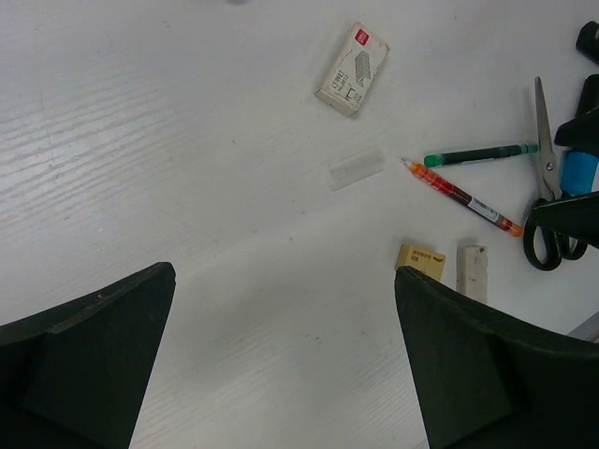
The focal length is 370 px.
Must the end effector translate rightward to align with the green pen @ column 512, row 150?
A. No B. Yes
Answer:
B
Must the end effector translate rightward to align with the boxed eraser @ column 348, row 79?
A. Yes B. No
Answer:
A
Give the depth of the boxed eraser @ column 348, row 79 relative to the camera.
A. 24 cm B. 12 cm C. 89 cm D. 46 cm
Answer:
A
